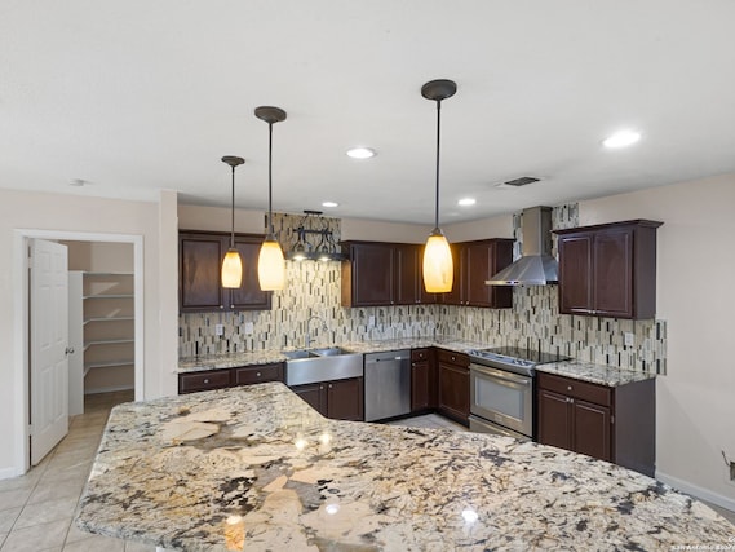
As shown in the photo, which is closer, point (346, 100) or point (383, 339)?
point (346, 100)

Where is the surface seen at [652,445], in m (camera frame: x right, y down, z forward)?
(2.36, 1.40, 3.32)

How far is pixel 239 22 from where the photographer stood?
3.96ft

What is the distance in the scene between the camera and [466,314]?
5.34 meters

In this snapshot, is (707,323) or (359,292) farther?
(359,292)

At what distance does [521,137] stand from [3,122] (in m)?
2.59

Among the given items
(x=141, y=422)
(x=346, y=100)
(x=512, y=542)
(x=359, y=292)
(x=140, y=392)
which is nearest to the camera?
(x=512, y=542)

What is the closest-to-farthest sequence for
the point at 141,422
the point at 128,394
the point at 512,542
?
the point at 512,542
the point at 141,422
the point at 128,394

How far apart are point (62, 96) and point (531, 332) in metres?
4.36

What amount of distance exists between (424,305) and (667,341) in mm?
2817

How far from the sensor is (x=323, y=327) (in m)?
4.87

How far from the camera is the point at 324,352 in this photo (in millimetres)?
4620

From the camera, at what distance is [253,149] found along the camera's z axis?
7.80 feet

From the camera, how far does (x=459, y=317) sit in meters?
5.48

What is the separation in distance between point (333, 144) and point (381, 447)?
1.60 metres

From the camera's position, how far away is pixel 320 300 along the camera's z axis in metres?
4.86

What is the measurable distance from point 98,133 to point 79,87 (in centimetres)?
57

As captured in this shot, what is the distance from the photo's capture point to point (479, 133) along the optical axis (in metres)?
2.11

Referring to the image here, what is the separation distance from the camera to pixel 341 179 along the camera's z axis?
307 cm

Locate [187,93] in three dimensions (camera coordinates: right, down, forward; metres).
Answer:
(-0.74, -0.75, 1.67)

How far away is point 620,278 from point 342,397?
9.36 ft

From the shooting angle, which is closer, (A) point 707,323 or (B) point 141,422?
(B) point 141,422

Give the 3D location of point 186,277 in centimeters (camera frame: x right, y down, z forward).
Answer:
(-172, 1, 385)
